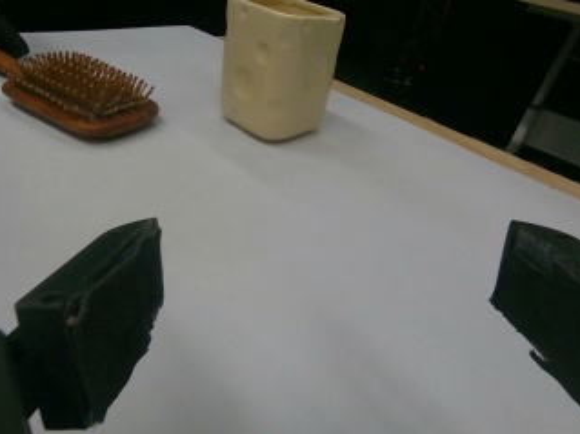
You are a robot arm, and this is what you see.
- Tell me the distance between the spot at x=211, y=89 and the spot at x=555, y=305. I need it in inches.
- Approx. 17.2 in.
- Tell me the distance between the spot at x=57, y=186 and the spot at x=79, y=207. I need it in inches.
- Approx. 1.2 in.
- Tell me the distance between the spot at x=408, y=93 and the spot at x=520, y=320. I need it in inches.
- Approx. 76.9 in.
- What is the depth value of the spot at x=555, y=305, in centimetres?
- Approx. 7.3 cm.
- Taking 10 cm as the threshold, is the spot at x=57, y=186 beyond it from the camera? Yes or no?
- Yes.
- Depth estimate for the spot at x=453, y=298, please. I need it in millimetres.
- Approx. 239 mm.
